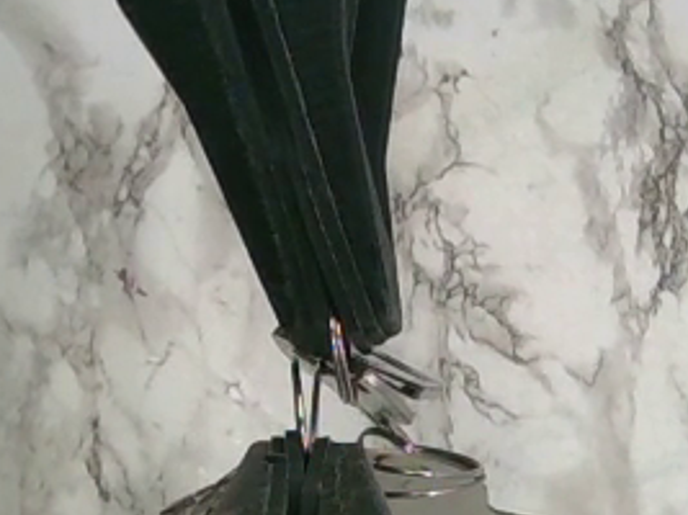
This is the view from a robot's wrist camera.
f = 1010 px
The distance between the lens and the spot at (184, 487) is 33.2 cm.
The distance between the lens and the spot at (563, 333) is 39.3 cm.
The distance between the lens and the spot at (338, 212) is 13.6 cm.
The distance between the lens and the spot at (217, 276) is 37.9 cm.
